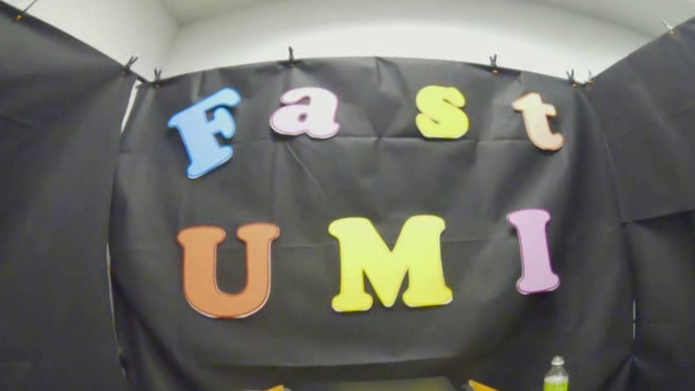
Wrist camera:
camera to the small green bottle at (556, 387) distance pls 50.8 cm
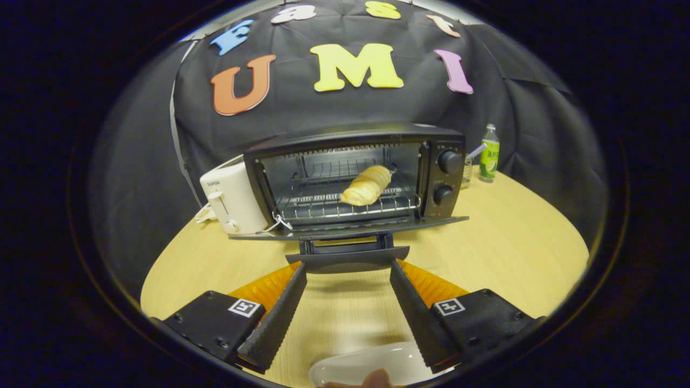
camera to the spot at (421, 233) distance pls 27.4 cm
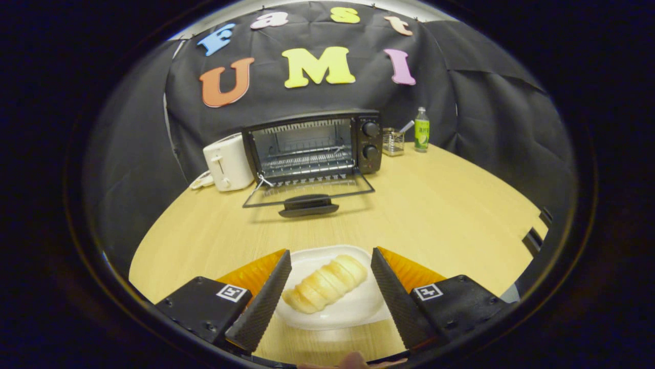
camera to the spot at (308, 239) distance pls 24.4 cm
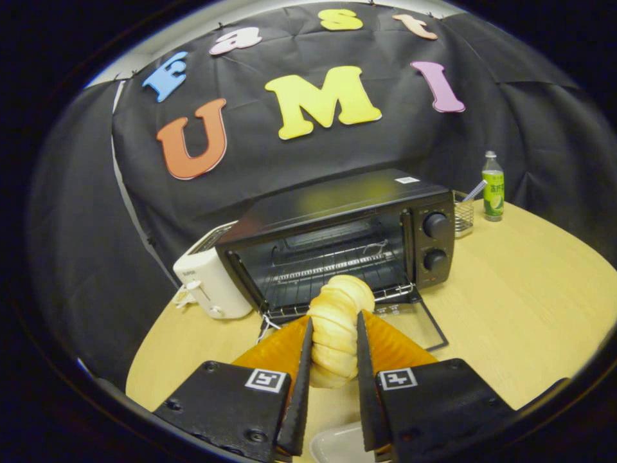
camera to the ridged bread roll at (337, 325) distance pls 11.6 cm
